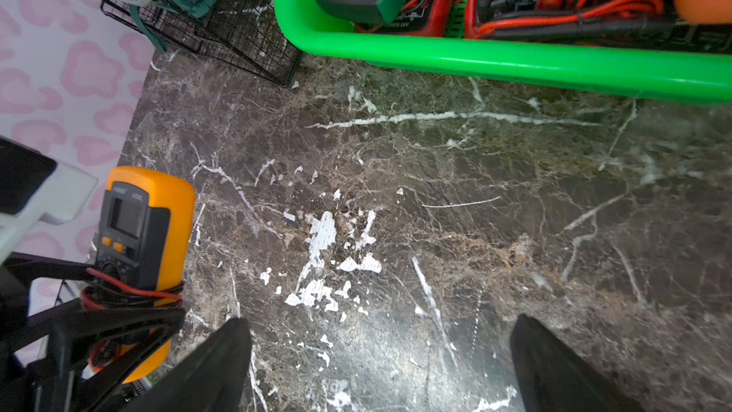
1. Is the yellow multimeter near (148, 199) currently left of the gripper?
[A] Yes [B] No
A
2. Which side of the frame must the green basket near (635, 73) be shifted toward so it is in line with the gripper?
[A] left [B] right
A
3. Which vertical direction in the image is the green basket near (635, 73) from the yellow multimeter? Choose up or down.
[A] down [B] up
B
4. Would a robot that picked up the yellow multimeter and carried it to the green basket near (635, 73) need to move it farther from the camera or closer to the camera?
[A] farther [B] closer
B
